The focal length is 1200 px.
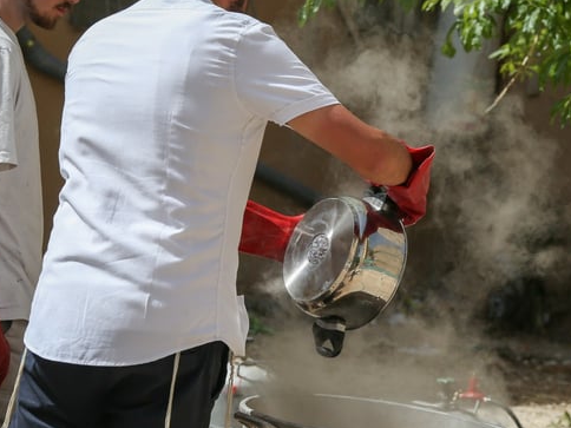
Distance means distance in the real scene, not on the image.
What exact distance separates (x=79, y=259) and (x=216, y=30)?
560 mm

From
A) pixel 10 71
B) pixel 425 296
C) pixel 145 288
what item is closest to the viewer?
pixel 145 288

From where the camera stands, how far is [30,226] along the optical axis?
3.16m

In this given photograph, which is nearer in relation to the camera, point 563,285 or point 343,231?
point 343,231

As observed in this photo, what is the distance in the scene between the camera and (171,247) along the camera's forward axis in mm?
2508

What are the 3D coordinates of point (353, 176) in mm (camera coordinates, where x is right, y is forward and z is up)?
(569, 10068, 314)

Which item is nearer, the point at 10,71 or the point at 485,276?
the point at 10,71

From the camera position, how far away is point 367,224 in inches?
108

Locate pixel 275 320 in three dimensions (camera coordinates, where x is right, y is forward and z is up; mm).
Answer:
(-63, 7762, -685)

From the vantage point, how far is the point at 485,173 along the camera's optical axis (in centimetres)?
1019

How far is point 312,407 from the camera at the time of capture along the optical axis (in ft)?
11.0

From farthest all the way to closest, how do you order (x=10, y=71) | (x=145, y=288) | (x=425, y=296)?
(x=425, y=296)
(x=10, y=71)
(x=145, y=288)

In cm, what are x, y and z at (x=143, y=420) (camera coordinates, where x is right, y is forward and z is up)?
(-30, 255, -44)

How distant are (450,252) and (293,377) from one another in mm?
5379

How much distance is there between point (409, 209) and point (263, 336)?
3.77 meters

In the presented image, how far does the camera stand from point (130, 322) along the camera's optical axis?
2490 millimetres

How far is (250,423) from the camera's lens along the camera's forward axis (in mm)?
2887

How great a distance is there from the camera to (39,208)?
323 centimetres

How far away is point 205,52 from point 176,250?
0.41 metres

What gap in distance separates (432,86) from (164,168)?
26.3 ft

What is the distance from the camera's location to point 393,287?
2.81 meters

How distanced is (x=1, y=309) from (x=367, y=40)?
23.6 feet

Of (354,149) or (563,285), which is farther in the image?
(563,285)
